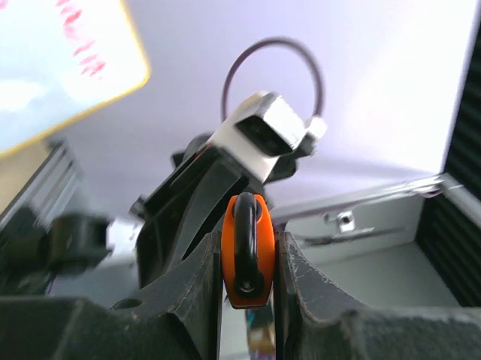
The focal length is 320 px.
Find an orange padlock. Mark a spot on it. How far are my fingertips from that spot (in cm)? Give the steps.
Where the fingertips would meet: pixel (252, 237), depth ≈ 14.8 cm
Orange padlock: pixel (247, 238), depth ≈ 11.4 cm
Ahead = object depth − fingertip depth = 11.4 − 14.8 = -3.4 cm
Right of the fingertips ≈ 0.0 cm
Down from the fingertips ≈ -0.6 cm
Straight-line distance = √(ahead² + right² + down²) = √((-3.4)² + 0.0² + (-0.6)²) = 3.5 cm
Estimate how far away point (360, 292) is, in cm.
330.3
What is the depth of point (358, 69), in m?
0.705
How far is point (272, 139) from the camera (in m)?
0.238
